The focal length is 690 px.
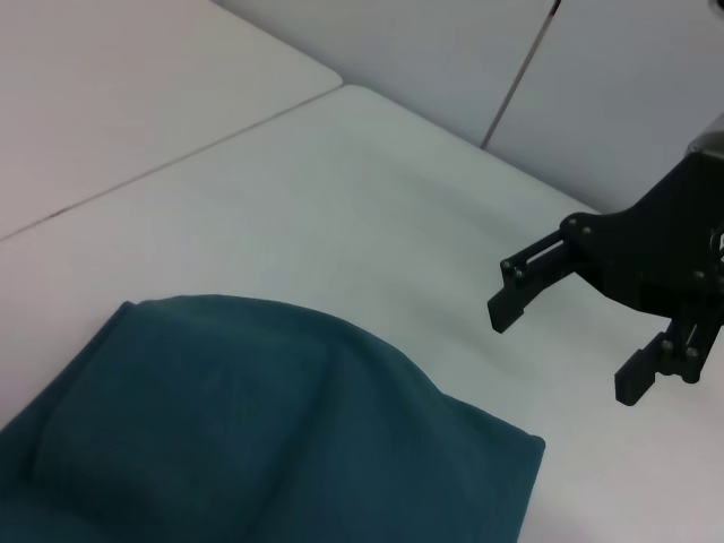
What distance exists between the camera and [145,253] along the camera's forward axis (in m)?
0.463

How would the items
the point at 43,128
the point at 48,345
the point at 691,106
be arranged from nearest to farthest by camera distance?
1. the point at 48,345
2. the point at 43,128
3. the point at 691,106

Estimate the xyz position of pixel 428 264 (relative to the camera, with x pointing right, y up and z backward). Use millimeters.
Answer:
(62, 10, -577)

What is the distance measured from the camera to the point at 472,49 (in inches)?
30.74

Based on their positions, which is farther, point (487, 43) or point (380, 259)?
point (487, 43)

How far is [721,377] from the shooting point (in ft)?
1.951

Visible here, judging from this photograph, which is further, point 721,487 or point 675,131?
point 675,131

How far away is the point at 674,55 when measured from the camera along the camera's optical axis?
686 millimetres

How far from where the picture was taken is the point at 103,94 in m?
0.605

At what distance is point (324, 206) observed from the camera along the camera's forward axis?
0.591m

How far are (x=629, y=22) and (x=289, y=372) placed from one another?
0.550 m

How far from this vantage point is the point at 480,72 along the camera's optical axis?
78.9 centimetres

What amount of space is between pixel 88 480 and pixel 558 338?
37.5 cm

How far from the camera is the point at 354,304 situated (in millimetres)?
499

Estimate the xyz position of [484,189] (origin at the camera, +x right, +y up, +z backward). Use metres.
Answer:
(0.138, 0.092, -0.729)

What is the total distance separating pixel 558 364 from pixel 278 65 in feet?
1.562

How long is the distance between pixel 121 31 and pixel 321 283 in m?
0.395
